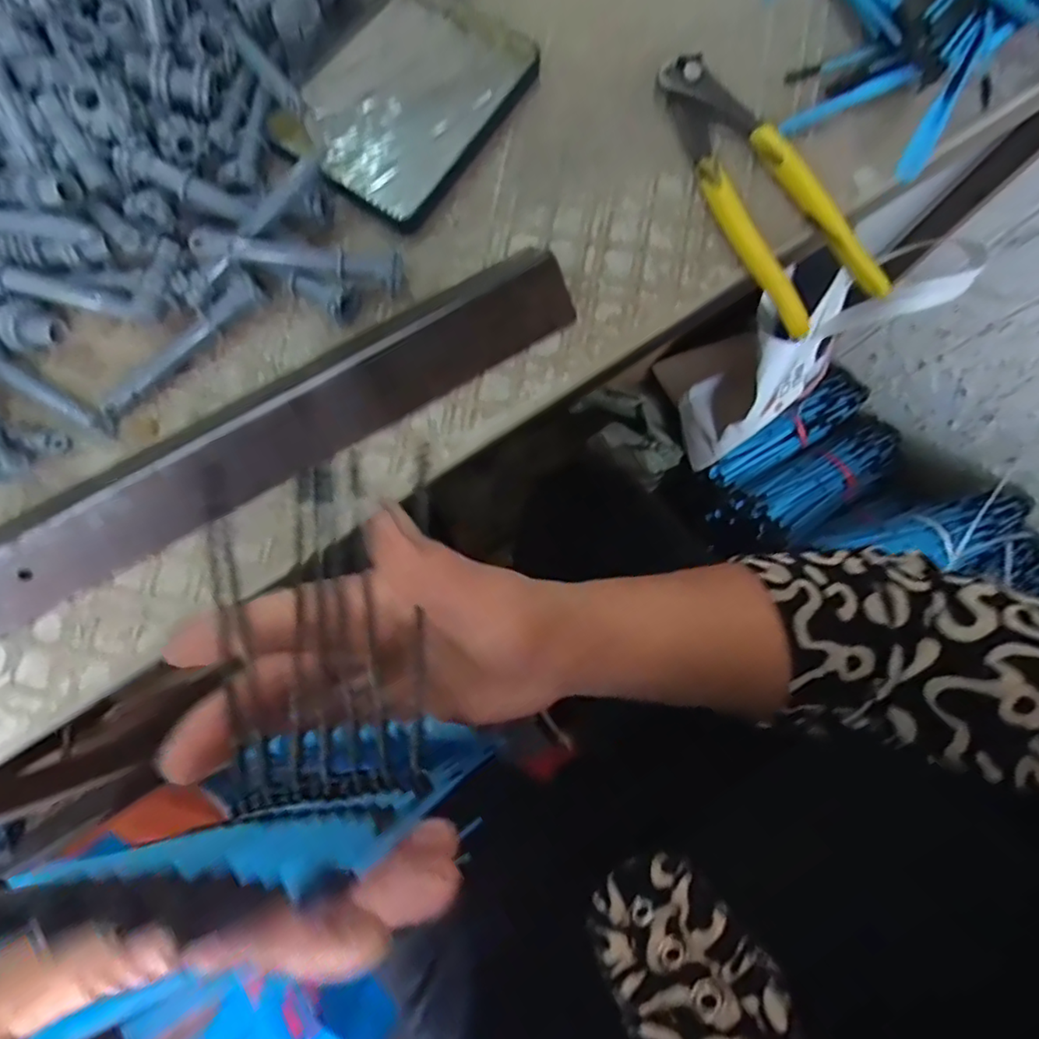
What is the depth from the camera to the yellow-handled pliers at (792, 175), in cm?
31.4
